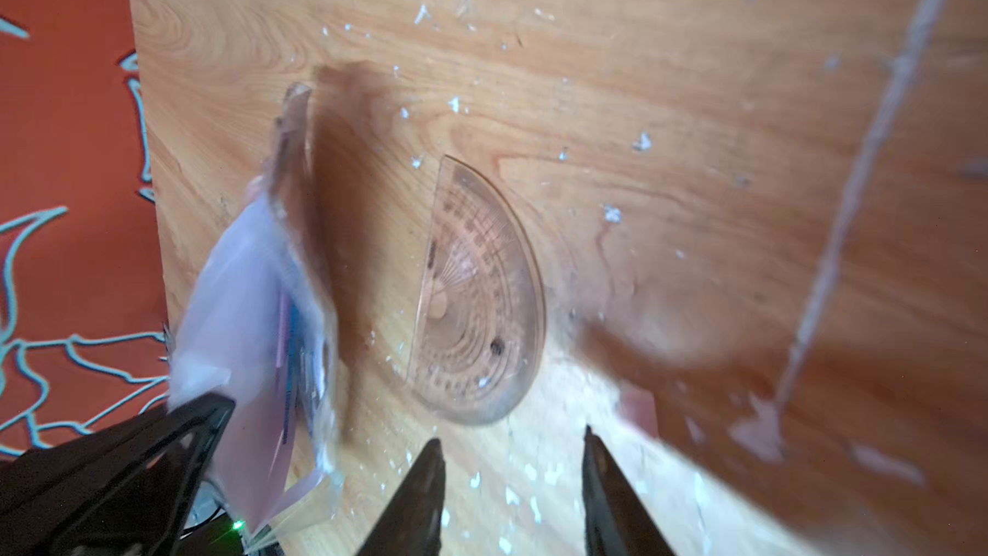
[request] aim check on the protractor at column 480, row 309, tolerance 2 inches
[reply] Yes
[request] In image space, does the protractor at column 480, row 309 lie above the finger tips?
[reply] Yes
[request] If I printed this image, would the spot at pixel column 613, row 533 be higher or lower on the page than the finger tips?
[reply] Lower
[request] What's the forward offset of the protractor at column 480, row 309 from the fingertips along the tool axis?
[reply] 1.9 inches
